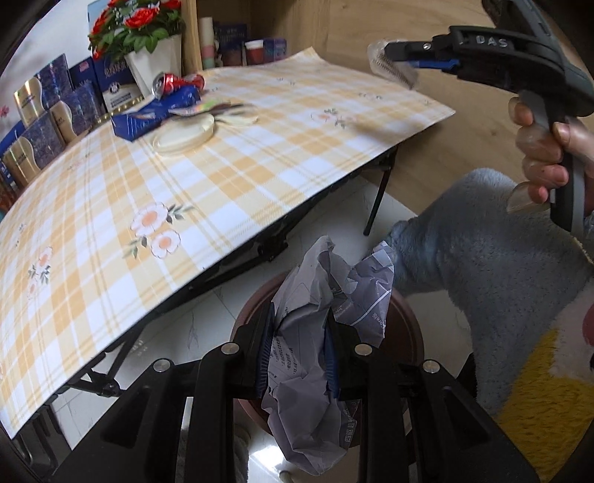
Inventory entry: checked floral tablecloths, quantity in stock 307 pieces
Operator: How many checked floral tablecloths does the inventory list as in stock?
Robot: The inventory lists 307 pieces in stock.
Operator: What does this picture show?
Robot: A black gripper holds a crumpled piece of printed paper over a reddish-brown bin beside a table with a checked tablecloth.
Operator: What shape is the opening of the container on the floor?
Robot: Round.
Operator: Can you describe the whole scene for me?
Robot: A folding table with a yellow and white checked, floral cloth holds blue boxes, a potted plant with red flowers and some small clutter. In front of it, a black gripper holds crumpled paper above a round bin on a pale tiled floor. On the right, a person in fuzzy grey clothing holds another black gripper device.
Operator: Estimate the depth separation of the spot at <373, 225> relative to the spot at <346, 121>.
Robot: About 53.8 cm.
